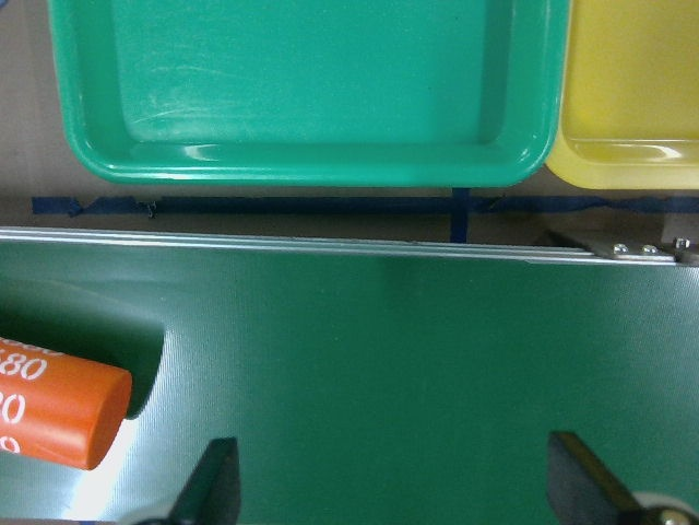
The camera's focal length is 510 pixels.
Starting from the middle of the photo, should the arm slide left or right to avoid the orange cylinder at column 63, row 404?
Right.
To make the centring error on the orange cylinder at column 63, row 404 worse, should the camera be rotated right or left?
Right.
